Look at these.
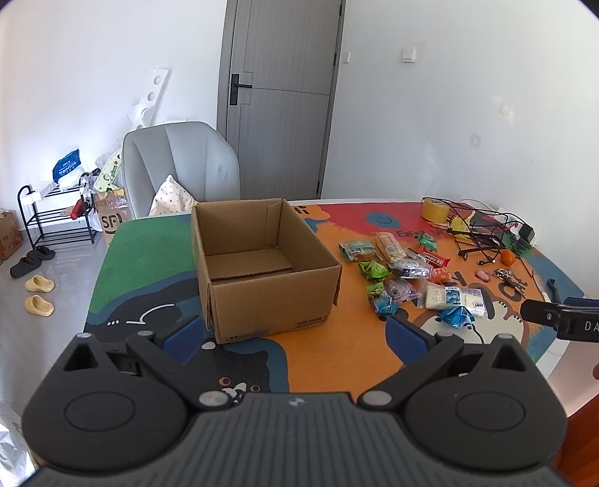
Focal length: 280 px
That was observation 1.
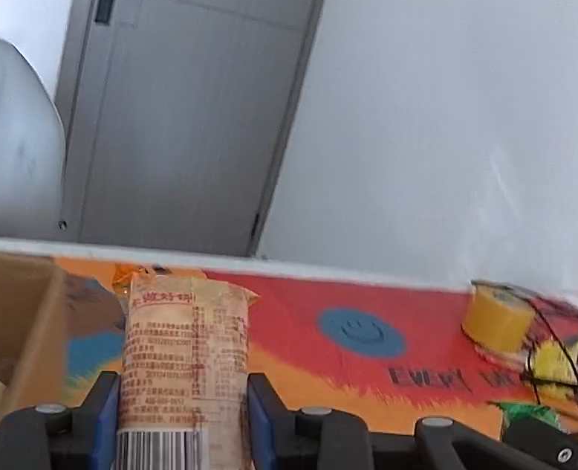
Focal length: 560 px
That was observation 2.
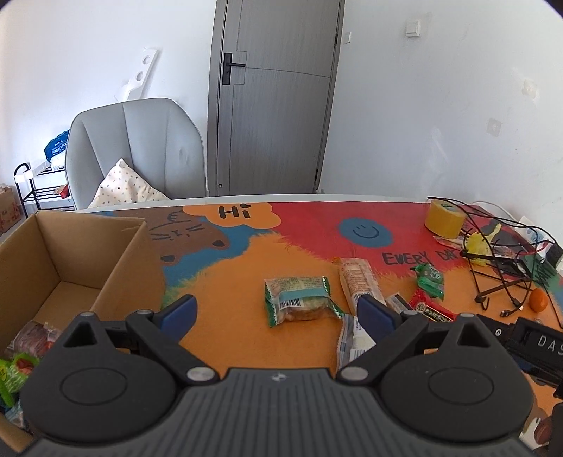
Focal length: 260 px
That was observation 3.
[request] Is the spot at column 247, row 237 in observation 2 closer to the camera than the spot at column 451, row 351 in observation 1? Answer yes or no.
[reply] no
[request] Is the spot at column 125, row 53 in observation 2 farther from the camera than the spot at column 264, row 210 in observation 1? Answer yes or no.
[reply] yes
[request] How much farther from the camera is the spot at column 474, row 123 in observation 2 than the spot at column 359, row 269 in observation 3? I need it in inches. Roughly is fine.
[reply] 35
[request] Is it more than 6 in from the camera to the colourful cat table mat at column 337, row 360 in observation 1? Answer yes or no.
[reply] yes
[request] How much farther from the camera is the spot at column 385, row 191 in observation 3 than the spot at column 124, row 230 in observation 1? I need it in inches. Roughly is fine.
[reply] 27
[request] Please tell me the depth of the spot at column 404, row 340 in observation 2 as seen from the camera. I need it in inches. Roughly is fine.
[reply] 21
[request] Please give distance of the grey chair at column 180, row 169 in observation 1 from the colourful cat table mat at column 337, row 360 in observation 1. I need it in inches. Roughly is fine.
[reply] 34
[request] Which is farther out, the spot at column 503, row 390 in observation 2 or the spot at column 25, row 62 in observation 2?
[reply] spot at column 25, row 62 in observation 2
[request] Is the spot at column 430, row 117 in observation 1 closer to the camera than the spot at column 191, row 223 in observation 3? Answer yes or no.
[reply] no
